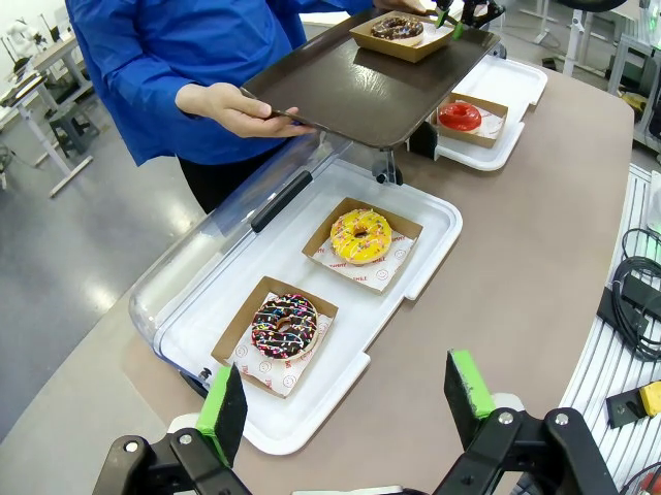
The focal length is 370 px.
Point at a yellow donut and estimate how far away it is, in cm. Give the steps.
Position in the image: (362, 234)
Opposite edges: (335, 249), (388, 223)
Apparent size = √((388 − 335)² + (249 − 223)²) = 59 px
Actual size ≈ 9.0 cm
Depth = focal length × actual size / apparent size = 370 × 9.0 / 59 = 56.4 cm
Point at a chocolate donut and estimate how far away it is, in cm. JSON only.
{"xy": [292, 309], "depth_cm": 50.1}
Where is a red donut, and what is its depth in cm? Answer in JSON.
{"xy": [458, 116], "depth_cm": 68.5}
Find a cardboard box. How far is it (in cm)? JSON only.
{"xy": [437, 38], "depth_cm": 52.3}
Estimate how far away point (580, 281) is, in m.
0.490
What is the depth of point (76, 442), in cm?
131.7
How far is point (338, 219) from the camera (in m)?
0.598
